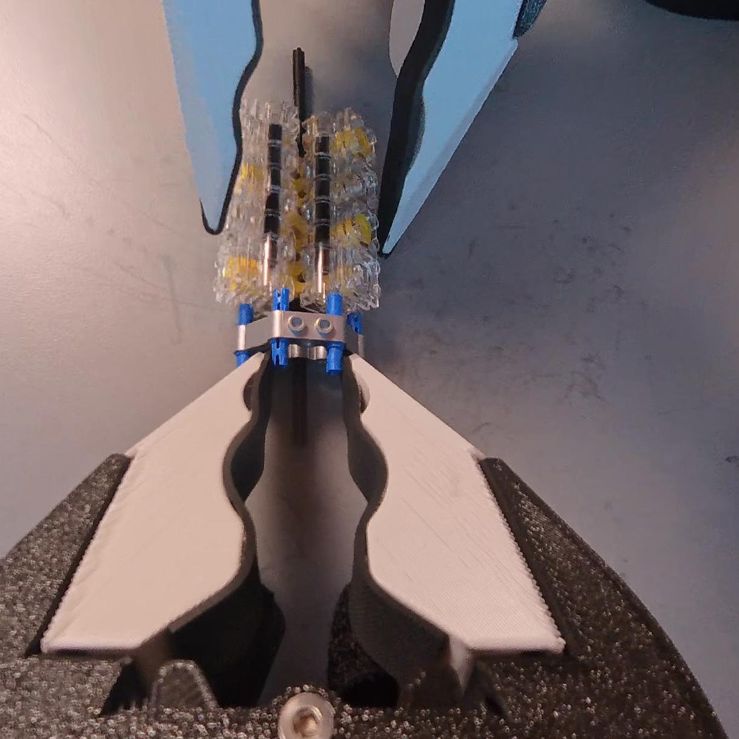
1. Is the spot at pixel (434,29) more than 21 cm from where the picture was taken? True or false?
false
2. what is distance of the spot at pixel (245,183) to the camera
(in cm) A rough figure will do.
~16 cm
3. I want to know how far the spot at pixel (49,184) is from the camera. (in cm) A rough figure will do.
~16 cm
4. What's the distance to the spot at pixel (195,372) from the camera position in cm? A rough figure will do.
~15 cm
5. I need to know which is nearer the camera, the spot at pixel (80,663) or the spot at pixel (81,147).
the spot at pixel (80,663)
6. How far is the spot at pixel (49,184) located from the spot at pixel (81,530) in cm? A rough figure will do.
~13 cm
